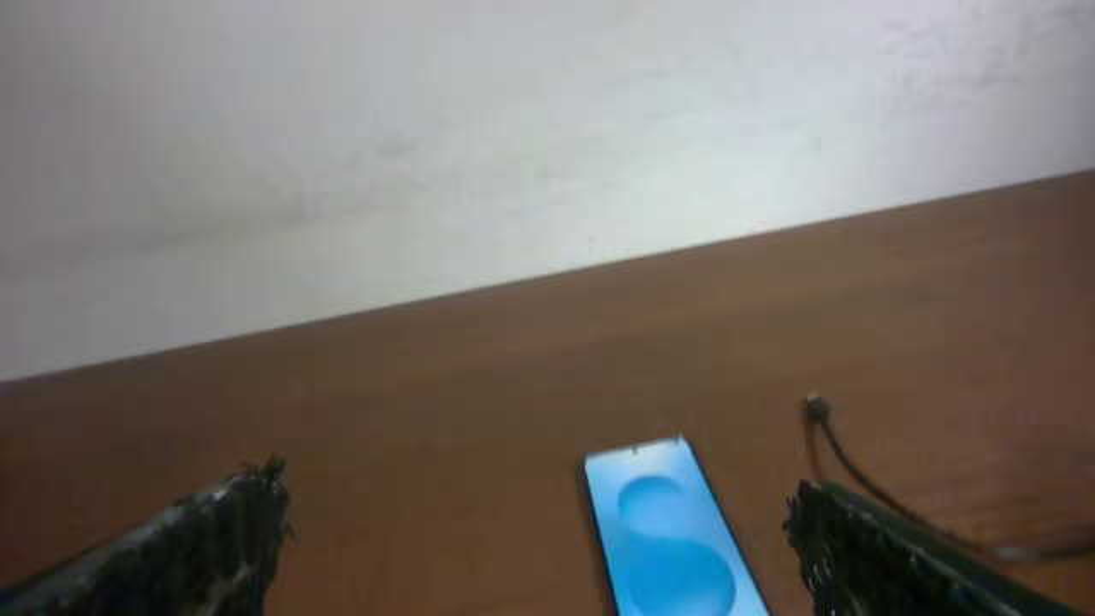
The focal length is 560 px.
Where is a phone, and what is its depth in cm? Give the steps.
Pixel: (678, 570)
Edges: (604, 550), (726, 523)
Size in pixels = sqrt((726 - 604)^2 + (550 - 523)^2) = 125 px
True size ≈ 7.3 cm
Distance from the camera = focal length * true size / size in pixels = 560 * 7.3 / 125 = 32.7 cm
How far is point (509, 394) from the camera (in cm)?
47.3
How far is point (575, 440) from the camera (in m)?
0.415
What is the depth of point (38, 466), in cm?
48.2
